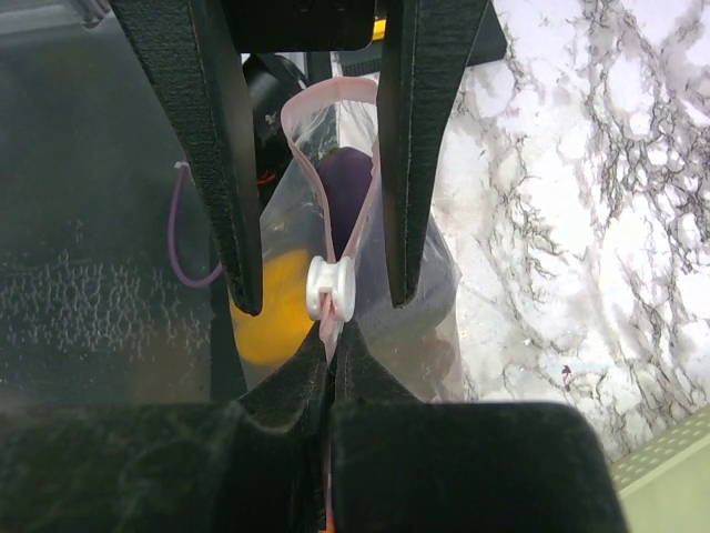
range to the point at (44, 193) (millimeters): 542
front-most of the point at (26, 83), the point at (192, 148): point at (192, 148)
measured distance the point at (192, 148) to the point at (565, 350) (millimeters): 439
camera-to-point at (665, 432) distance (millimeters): 402
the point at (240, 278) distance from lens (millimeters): 104
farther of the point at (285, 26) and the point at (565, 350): point at (565, 350)
